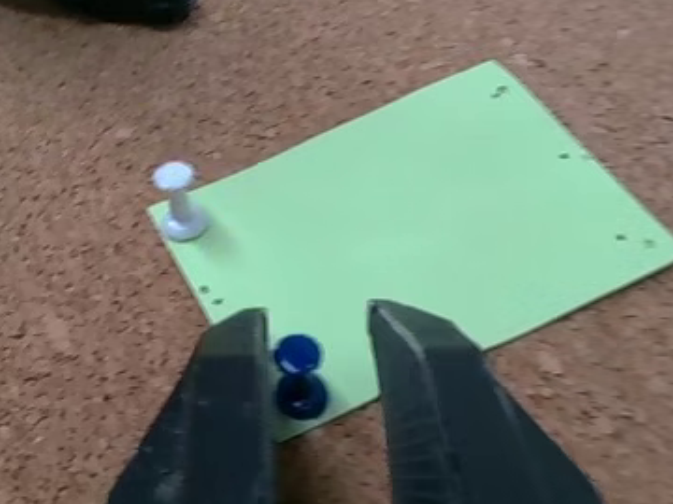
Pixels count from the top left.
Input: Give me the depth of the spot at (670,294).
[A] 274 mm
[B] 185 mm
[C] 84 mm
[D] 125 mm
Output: [D] 125 mm
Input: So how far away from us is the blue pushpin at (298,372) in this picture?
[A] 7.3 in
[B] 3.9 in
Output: [B] 3.9 in
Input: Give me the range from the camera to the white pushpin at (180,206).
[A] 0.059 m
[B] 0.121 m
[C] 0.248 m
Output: [B] 0.121 m
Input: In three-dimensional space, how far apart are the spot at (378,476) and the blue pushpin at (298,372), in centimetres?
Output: 1.8 cm
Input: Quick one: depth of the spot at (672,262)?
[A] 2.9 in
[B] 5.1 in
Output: [B] 5.1 in
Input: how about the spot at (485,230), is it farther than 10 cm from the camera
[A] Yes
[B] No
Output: [A] Yes
